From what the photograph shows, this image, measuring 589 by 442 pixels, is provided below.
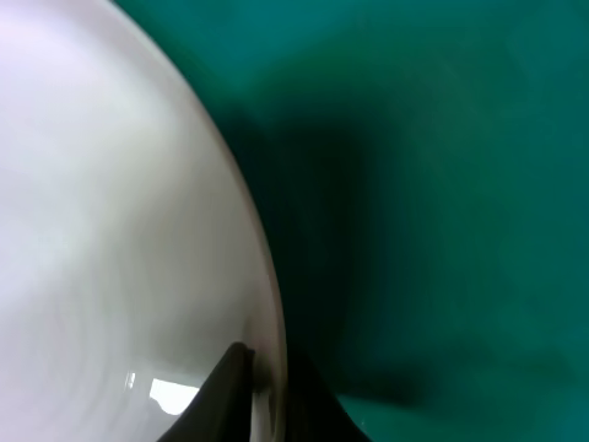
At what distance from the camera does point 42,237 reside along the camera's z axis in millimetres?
103

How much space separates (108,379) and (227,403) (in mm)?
60

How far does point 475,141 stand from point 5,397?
5.64 inches

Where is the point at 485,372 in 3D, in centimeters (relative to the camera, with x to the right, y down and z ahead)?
(4.4, 3.5, 9.4)

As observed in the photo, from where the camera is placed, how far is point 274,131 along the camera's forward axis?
0.298 feet

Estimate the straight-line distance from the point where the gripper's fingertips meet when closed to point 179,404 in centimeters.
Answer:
2.9

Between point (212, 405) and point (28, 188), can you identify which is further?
point (28, 188)

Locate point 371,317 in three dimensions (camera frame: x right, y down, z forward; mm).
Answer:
(18, 23, 95)

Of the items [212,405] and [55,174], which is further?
[55,174]

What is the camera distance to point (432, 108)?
0.286ft

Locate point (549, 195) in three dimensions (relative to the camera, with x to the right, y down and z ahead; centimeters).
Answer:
(5.3, -0.5, 8.7)

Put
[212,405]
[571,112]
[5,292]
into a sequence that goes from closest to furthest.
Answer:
1. [212,405]
2. [571,112]
3. [5,292]

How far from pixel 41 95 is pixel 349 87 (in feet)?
0.254

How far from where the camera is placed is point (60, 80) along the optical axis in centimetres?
9.5

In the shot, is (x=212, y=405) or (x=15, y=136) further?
(x=15, y=136)

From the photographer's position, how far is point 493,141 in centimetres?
8.7

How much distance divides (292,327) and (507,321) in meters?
0.048

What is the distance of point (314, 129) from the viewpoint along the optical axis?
0.090m

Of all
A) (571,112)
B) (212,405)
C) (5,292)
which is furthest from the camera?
(5,292)

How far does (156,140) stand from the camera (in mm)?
94

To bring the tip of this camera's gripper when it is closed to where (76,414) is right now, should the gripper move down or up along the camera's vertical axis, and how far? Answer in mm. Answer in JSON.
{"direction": "down", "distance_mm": 21}

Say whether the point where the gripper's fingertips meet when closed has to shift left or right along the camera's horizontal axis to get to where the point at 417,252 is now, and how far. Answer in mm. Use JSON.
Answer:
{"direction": "right", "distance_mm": 35}

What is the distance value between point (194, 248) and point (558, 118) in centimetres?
8.5

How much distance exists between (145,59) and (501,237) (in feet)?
0.297

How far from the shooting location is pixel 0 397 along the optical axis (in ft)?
0.363

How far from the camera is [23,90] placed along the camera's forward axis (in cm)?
9.7

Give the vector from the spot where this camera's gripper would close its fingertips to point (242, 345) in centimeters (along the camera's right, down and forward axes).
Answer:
(-0.5, -0.6, -0.3)
